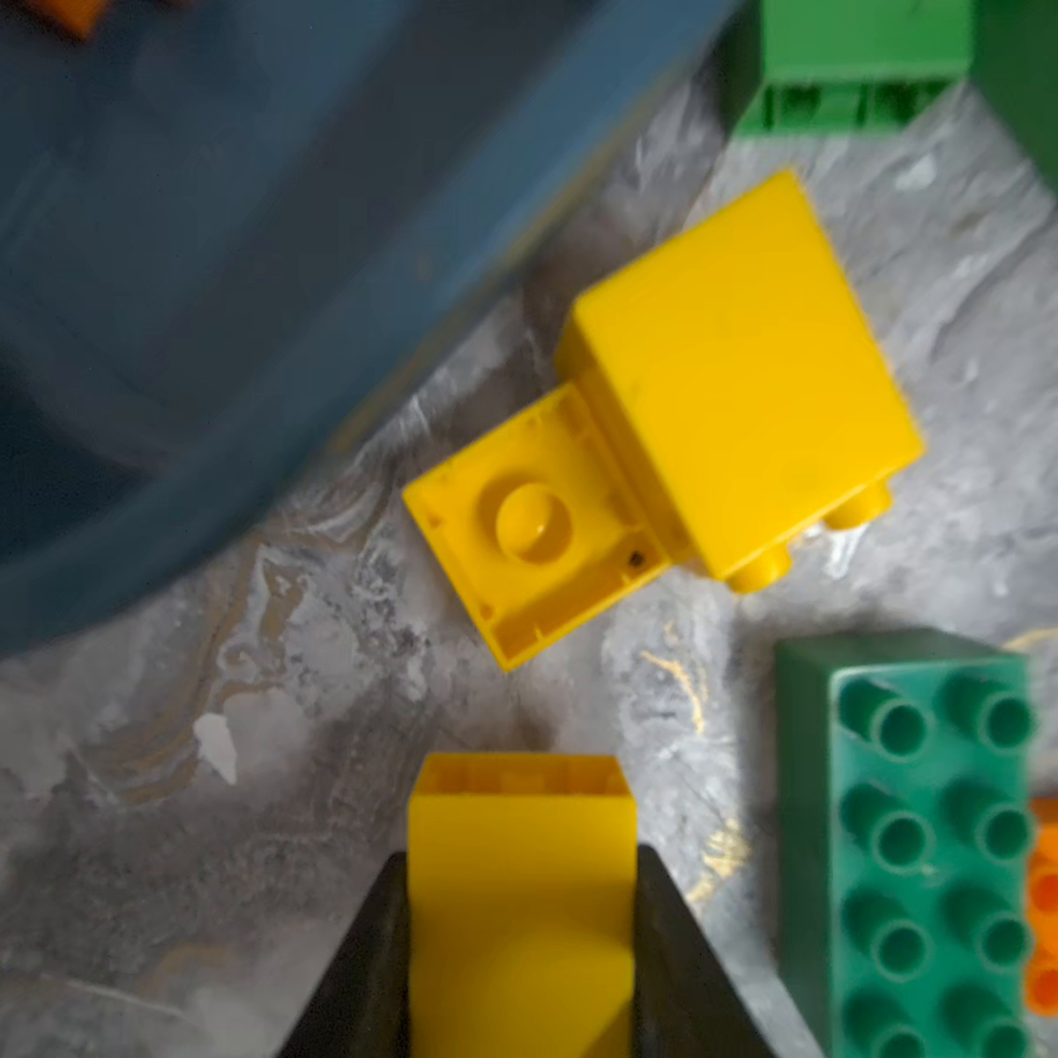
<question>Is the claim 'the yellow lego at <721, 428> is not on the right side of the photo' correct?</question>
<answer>no</answer>
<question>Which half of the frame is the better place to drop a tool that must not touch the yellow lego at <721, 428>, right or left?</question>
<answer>left</answer>
